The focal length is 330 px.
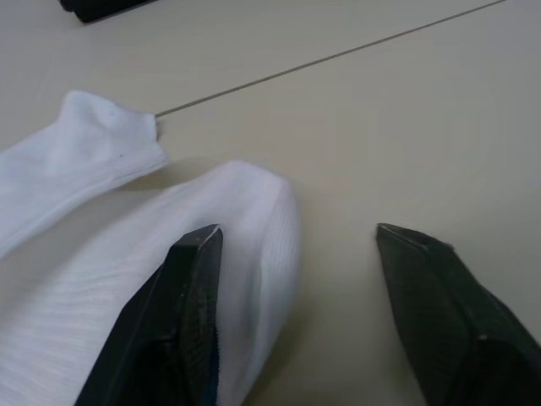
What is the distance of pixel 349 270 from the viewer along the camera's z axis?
0.336ft

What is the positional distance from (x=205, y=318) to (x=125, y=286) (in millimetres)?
33

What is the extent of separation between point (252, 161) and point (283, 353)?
8.0cm

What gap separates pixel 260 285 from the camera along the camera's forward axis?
0.087 m

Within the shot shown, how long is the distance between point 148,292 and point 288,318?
1.82 inches

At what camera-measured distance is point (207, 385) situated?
68 mm

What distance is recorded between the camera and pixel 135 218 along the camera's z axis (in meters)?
0.108

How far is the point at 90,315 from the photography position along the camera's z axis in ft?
0.293

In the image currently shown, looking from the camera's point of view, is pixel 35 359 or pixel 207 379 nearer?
pixel 207 379

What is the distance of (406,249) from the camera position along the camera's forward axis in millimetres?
78

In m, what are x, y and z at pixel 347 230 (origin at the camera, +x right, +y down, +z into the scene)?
(0.025, 0.009, 0.111)

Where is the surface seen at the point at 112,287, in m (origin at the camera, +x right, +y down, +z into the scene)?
(-0.044, 0.023, 0.092)

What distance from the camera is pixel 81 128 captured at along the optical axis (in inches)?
6.49

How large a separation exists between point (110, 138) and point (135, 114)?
0.025 metres

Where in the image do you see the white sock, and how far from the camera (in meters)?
[101,287], 0.093 meters

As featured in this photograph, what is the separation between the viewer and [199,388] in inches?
2.60

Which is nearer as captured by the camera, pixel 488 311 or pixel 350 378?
pixel 488 311

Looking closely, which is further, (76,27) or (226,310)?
(76,27)
